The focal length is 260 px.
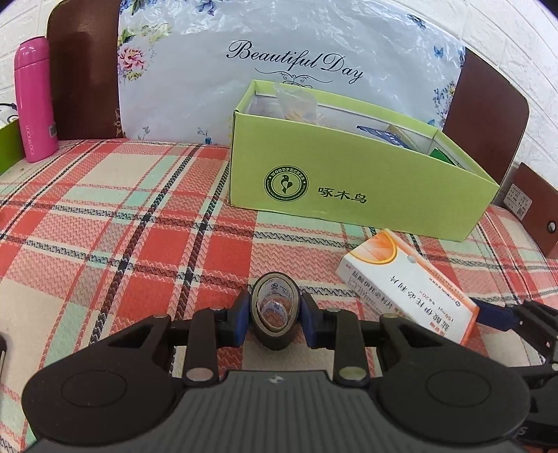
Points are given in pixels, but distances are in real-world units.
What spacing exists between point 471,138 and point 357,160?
1.019 ft

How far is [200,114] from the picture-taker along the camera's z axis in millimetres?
312

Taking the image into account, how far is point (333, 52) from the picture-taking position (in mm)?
257

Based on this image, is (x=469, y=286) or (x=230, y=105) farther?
(x=230, y=105)

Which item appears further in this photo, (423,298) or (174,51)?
(174,51)

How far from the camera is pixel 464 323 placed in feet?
0.48

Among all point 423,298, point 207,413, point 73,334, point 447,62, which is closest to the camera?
point 207,413

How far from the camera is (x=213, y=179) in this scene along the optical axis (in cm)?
25.6

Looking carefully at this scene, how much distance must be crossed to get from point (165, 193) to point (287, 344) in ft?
0.56

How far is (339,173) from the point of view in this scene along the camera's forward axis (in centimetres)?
20.0

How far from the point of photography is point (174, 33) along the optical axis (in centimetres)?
23.0

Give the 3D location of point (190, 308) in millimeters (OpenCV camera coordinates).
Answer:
(-53, 45, 151)

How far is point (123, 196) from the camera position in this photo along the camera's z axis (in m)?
0.21

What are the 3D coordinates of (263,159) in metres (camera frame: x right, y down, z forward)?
(-0.010, -0.058, 0.193)

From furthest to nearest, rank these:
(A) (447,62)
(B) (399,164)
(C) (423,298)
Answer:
1. (A) (447,62)
2. (B) (399,164)
3. (C) (423,298)

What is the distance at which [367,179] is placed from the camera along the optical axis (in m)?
0.20

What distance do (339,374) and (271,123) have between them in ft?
0.54

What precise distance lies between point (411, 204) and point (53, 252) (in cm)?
31.5

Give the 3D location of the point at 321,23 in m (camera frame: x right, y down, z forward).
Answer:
(0.056, -0.257, 0.232)

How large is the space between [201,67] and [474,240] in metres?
0.42

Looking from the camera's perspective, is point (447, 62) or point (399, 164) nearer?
point (399, 164)

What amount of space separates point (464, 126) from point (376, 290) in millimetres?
348

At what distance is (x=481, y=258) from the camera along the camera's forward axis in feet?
0.81
